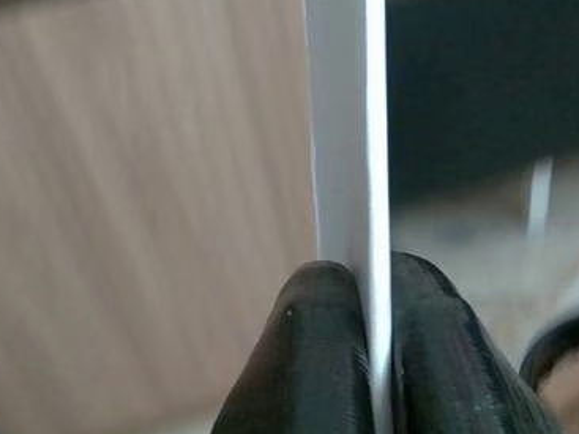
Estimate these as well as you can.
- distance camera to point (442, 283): 7.7 cm
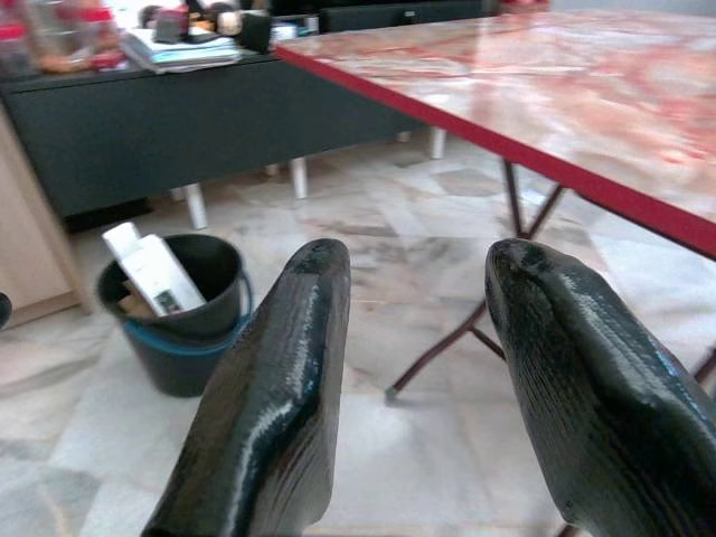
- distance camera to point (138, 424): 95.6 cm
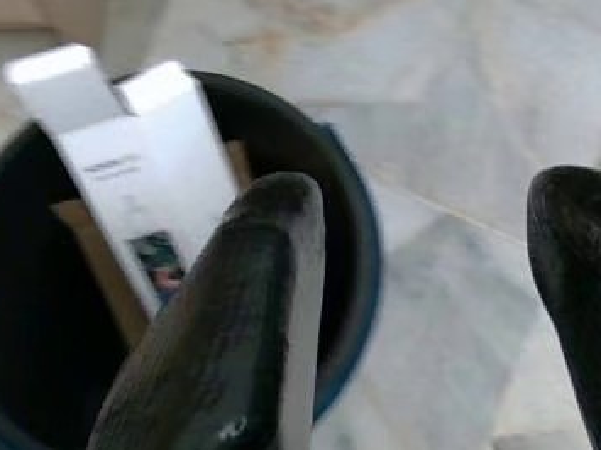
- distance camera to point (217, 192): 55.1 cm
